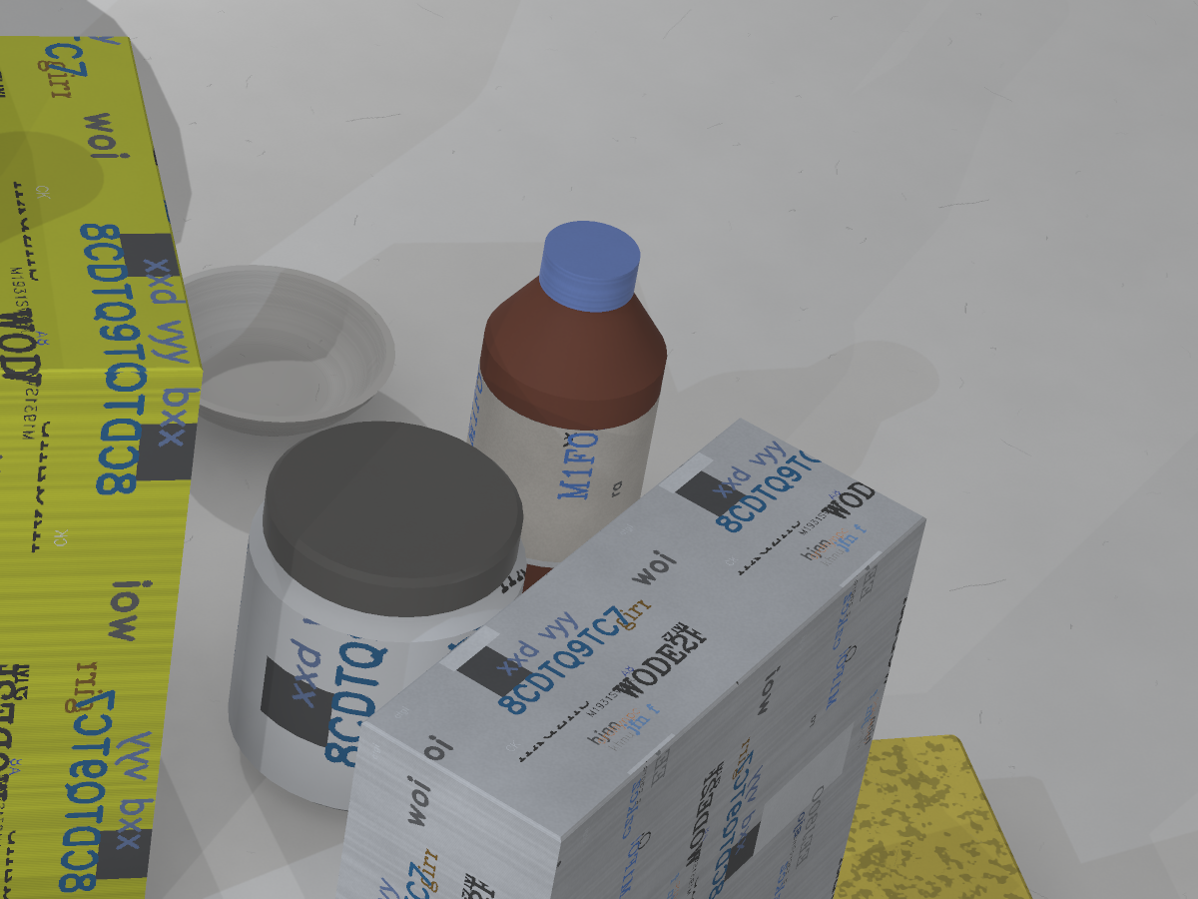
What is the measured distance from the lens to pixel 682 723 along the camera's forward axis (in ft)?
3.404

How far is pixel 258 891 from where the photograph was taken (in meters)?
1.280

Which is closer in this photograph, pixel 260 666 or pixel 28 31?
pixel 260 666

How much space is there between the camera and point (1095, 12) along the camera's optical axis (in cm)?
173.1

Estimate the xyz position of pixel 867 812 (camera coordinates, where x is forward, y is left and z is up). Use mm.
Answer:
(1295, -80, -108)

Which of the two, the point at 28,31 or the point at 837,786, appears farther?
the point at 28,31

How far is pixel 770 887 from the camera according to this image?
1.146 m

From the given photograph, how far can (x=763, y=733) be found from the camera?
108.4 cm

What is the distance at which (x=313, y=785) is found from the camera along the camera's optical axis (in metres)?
1.300

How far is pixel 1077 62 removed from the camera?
1.700 metres

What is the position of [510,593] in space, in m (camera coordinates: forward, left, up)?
(1.284, 0.026, -0.043)

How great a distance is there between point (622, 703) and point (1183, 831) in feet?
1.211

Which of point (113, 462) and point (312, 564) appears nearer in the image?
point (113, 462)

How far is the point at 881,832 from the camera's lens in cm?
128.9

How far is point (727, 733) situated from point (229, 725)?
1.011ft

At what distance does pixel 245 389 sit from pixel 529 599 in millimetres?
410

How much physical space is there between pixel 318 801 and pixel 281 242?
292mm
